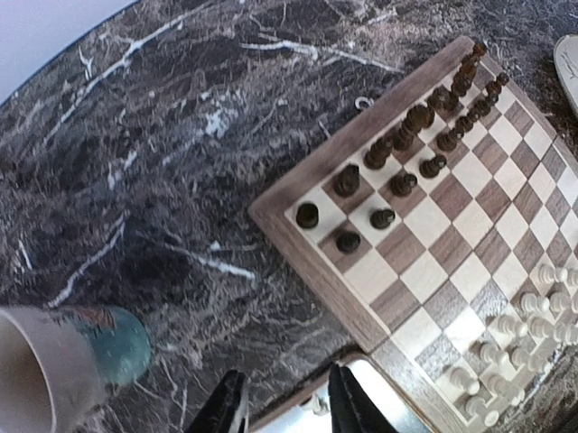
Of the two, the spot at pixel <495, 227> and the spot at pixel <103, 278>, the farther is the spot at pixel <103, 278>.
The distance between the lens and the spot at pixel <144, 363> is 9.1 inches.
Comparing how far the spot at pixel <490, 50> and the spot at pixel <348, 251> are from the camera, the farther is the spot at pixel <490, 50>.
